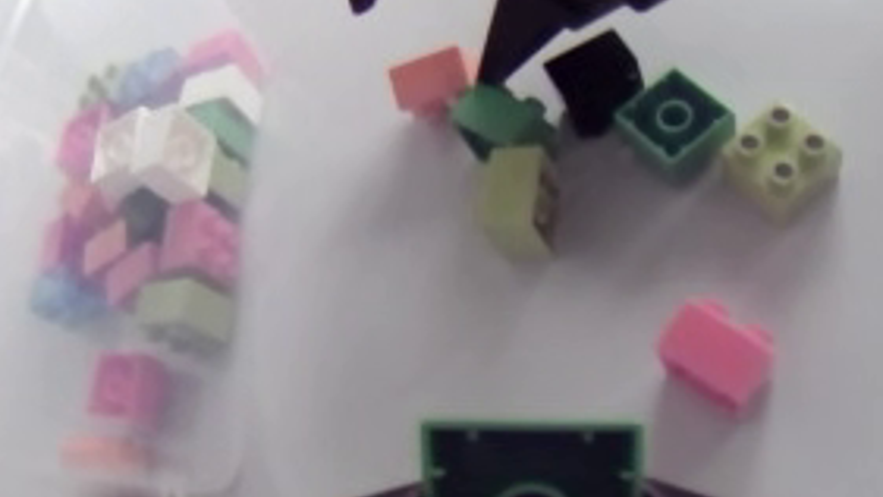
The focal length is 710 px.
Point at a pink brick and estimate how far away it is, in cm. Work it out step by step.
Location: (718, 350)
Opposite edges: (671, 324), (768, 383)
Apparent size = sqrt((768 - 671)^2 + (383 - 324)^2) = 114 px
Real size: about 3.4 cm
Distance from the camera = focal length * real size / apparent size = 710 * 3.4 / 114 = 21.2 cm
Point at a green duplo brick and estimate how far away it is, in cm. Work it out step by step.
Location: (501, 121)
Opposite edges: (457, 125), (545, 112)
Apparent size = sqrt((545 - 457)^2 + (125 - 112)^2) = 89 px
Real size: about 3.2 cm
Distance from the camera = focal length * real size / apparent size = 710 * 3.2 / 89 = 25.5 cm
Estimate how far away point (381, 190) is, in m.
0.299
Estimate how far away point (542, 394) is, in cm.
24.7
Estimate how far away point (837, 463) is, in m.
0.210
